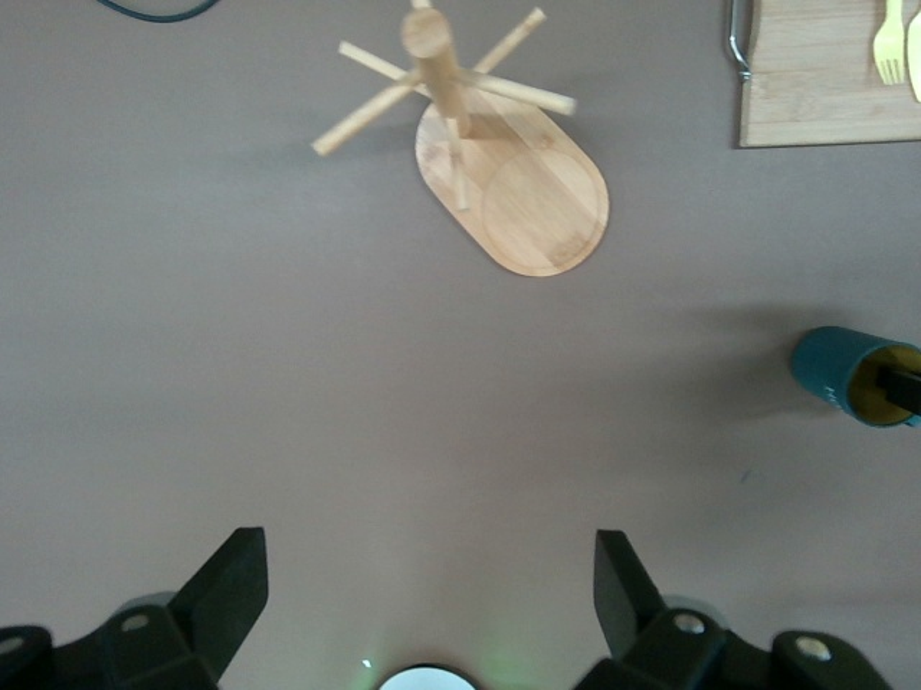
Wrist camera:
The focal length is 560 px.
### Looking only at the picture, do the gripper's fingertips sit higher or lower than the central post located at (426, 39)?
lower

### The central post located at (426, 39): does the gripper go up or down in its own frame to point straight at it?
up

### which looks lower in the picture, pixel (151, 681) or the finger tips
pixel (151, 681)

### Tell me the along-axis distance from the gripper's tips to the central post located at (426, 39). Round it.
14 centimetres

